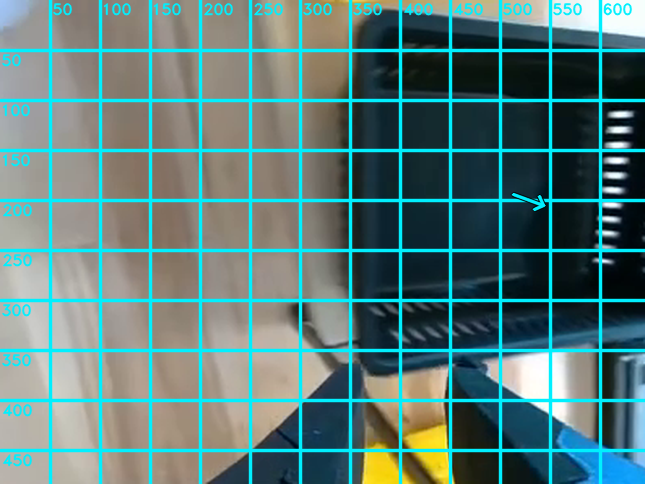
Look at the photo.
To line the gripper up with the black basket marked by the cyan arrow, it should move 0.083 meters right and 0.005 meters up.
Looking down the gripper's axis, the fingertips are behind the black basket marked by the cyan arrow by 0.170 meters.
